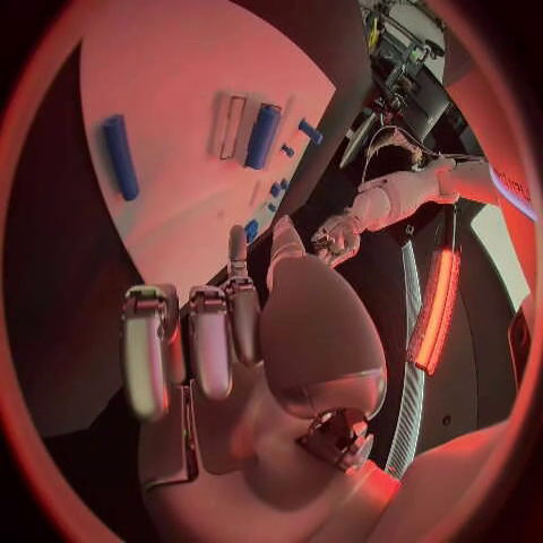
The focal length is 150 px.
Q1. Judge whether the point at (192, 180) lies more than 20 cm away from the camera. Answer yes or no.
A1. No.

Q2. Work out how far the point at (196, 261) is from the camera's viewpoint. Tell me briefly.
A2. 25.7 cm, roughly.

Q3. Compute the depth of the point at (217, 144) in camera coordinates. Answer in a sentence.
A3. That's 13.1 cm.

Q4. Depth check: which is nearer the camera, the point at (333, 114) or the point at (224, 147)? Tell me briefly.
A4. The point at (224, 147), I think.

Q5. Which is further into the scene, the point at (186, 122) or the point at (233, 212)? Answer in a sentence.
A5. The point at (233, 212) is the more distant one.

Q6. What's the straight distance from the point at (217, 144) over to the point at (196, 261)? Answer in a sentence.
A6. I get 17.4 cm.

